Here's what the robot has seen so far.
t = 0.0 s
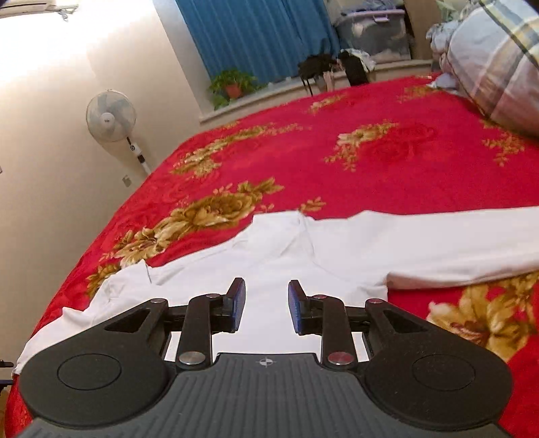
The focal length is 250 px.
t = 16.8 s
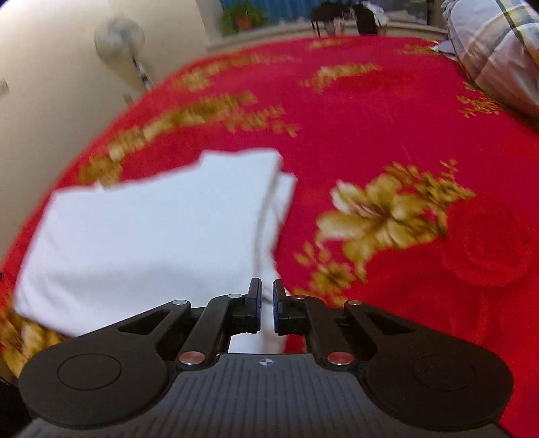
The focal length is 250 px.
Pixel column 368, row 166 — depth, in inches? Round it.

12 inches

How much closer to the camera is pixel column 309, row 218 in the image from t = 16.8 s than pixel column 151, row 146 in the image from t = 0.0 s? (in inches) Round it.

66 inches

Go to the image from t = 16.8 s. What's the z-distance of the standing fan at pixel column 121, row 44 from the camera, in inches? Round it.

51 inches

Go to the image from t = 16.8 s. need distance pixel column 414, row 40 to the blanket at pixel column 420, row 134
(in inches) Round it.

47 inches

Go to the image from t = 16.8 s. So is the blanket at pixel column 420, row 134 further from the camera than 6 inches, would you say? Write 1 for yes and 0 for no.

1

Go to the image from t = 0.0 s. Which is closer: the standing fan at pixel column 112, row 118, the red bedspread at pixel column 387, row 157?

The red bedspread

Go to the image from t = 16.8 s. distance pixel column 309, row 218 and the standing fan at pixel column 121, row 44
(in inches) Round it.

81 inches

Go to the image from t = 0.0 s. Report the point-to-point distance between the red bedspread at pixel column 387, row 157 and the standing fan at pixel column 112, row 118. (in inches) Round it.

73 inches

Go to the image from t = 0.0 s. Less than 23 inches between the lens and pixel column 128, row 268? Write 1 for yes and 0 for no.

1

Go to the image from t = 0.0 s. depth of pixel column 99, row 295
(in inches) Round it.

15 inches

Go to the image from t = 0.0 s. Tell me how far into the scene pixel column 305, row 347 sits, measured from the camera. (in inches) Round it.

9 inches

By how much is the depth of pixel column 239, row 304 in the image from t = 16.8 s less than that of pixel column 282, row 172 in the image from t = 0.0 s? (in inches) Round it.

19 inches

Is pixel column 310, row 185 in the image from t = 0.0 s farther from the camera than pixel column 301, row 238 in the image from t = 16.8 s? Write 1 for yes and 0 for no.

1

